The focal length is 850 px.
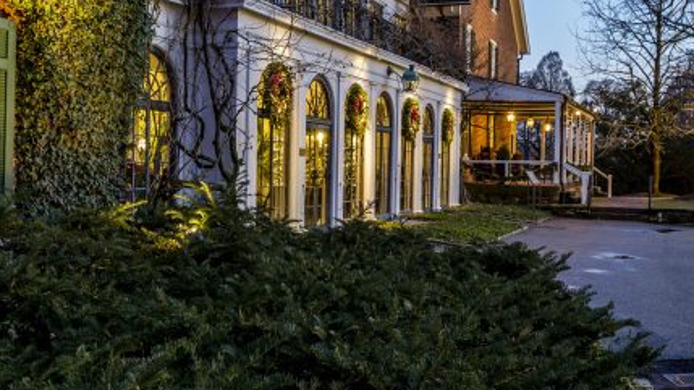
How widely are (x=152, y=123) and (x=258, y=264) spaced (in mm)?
7476

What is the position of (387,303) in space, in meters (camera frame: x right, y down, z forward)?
(0.21, 0.57, 4.49)

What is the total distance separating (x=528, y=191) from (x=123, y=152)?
1861 cm

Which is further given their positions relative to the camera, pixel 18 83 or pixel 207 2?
pixel 207 2

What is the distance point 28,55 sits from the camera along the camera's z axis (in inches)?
324

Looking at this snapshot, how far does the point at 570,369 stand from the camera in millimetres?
3619

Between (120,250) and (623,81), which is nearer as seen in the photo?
(120,250)

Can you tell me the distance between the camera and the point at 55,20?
27.7 feet

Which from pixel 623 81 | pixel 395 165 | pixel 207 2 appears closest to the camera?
pixel 207 2

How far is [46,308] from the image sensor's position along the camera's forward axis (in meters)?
3.93

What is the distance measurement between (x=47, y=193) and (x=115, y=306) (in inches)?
200

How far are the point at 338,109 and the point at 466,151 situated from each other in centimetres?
1362

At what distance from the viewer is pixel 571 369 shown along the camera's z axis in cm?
362

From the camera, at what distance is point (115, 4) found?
942cm

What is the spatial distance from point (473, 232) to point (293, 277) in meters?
12.4

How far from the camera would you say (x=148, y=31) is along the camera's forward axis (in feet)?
33.4

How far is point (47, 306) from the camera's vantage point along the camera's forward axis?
3940 millimetres

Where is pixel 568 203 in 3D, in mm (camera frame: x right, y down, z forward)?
(6926, 252, 27188)

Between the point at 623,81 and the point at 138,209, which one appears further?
the point at 623,81

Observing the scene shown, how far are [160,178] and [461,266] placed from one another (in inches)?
237

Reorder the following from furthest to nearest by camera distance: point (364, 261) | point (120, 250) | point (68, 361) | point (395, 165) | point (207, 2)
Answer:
point (395, 165) → point (207, 2) → point (364, 261) → point (120, 250) → point (68, 361)

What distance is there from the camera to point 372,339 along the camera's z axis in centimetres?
380

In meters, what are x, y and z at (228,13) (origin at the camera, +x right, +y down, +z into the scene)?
(-1.76, -2.69, 12.55)
